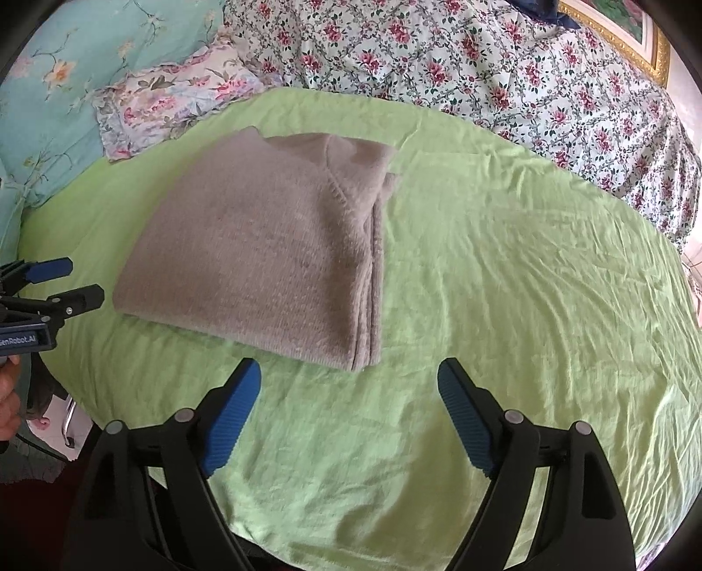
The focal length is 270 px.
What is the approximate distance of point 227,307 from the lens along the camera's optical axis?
0.17 meters

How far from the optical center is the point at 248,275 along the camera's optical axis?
0.607 ft

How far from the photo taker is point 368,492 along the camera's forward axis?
142 mm

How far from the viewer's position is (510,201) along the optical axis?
13.54 inches

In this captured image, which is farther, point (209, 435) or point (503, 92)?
point (503, 92)

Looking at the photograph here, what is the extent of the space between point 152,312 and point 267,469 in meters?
0.15

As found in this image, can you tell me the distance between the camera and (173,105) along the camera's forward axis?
0.40m

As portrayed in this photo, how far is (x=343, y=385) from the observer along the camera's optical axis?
0.18 m

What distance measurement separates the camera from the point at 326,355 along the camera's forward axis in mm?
168

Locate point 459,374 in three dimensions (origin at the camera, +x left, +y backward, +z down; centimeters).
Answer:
(-4.3, -9.4, 3.3)

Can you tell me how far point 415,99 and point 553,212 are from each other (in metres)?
0.38

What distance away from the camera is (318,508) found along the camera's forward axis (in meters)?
0.14

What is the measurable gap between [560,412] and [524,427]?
15.8cm

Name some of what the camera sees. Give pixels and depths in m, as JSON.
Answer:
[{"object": "green sheet", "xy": [504, 286], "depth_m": 0.245}, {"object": "folded grey garment", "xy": [263, 254], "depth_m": 0.193}]

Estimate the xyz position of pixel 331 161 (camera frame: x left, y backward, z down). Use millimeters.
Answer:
(17, -257, -132)

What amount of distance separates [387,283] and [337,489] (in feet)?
0.58

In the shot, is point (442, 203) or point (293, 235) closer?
point (293, 235)

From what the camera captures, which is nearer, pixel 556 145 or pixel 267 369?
pixel 267 369
